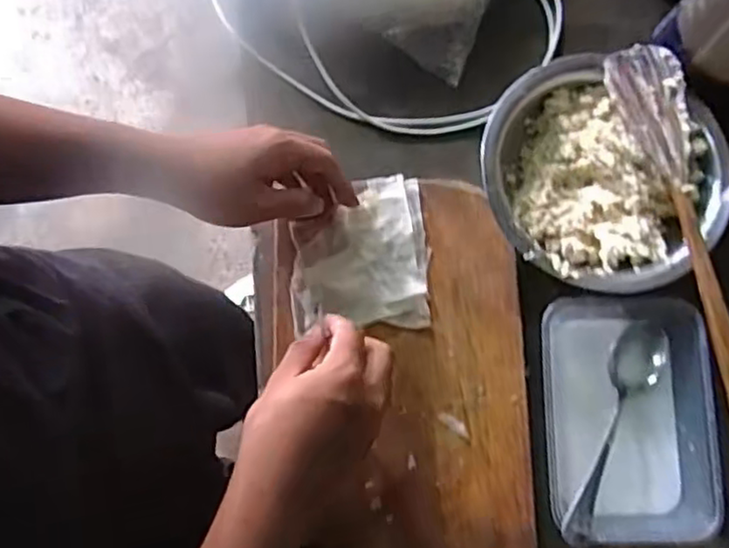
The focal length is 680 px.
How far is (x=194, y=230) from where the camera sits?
53.91 inches

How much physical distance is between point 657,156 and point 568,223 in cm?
8.1

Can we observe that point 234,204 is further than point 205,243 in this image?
No

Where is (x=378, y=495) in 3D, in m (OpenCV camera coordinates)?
(0.010, 0.163, 0.507)

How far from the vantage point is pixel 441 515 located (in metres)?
0.505

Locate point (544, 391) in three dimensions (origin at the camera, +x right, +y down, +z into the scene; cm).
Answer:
(13.7, 9.0, 52.2)

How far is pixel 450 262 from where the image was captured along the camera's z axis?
0.538m

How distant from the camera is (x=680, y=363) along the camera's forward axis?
51.1 cm

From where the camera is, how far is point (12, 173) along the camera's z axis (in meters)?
0.436

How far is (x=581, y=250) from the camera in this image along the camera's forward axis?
0.532 meters

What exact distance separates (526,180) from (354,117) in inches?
6.10

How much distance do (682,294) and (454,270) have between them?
0.545ft

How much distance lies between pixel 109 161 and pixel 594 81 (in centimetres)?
38.3

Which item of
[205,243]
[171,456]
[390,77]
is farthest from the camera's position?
[205,243]

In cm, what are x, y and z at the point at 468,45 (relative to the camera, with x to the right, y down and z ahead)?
(9.0, -19.6, 58.3)

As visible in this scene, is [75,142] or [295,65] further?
[295,65]

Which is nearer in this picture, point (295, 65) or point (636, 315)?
point (636, 315)

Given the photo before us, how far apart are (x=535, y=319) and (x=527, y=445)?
0.308ft

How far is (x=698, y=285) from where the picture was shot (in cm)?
49.4

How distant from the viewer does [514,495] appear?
0.507 m

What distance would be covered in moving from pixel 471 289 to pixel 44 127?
1.058ft

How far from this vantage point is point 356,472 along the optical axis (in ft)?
1.664

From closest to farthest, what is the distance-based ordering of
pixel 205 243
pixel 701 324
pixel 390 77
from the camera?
pixel 701 324 → pixel 390 77 → pixel 205 243
